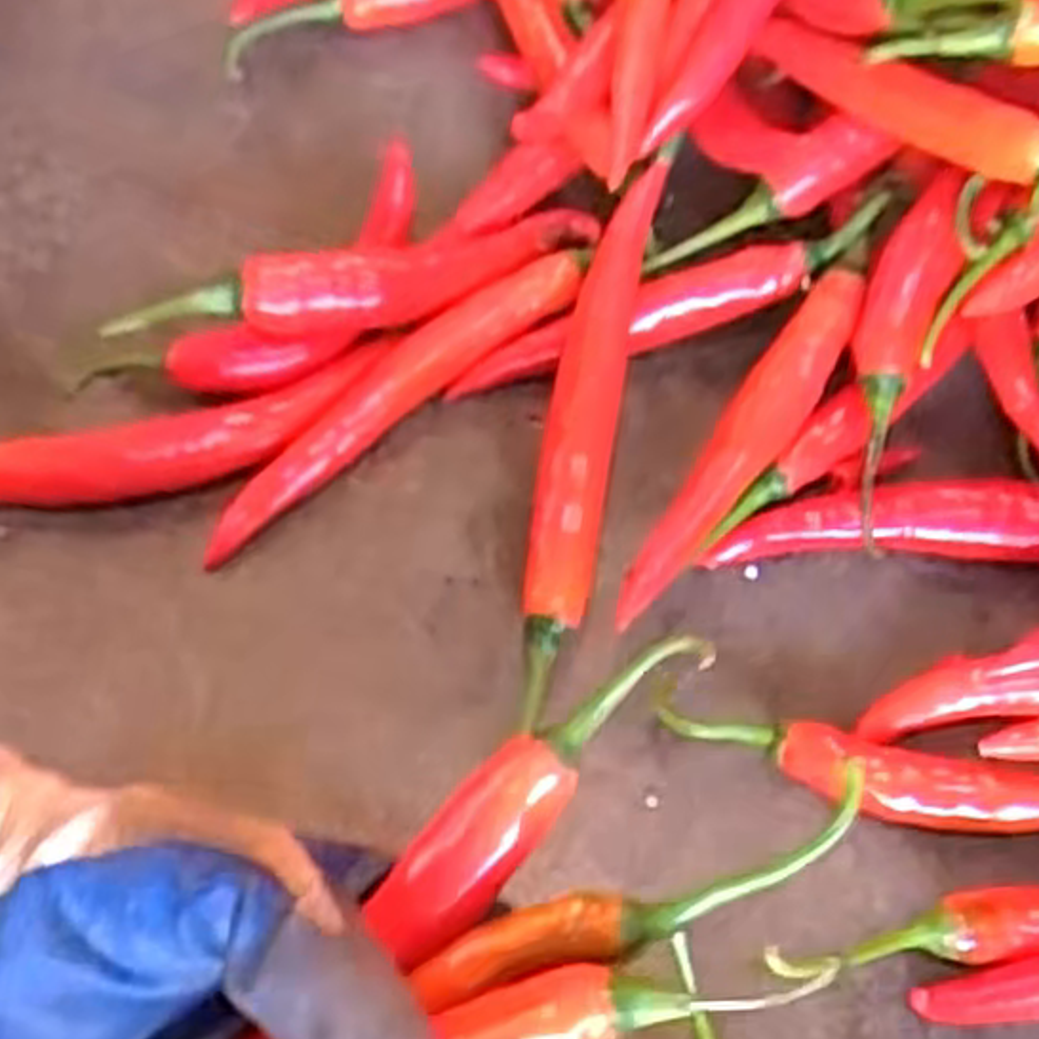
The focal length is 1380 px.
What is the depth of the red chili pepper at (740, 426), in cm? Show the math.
Opposite edges: (860, 272), (622, 632)
True span: about 12.5 cm
Span in pixels = sqrt((860 - 622)^2 + (632 - 272)^2) = 432 px
Depth = focal length * true span / span in pixels = 1380 * 12.5 / 432 = 39.9 cm
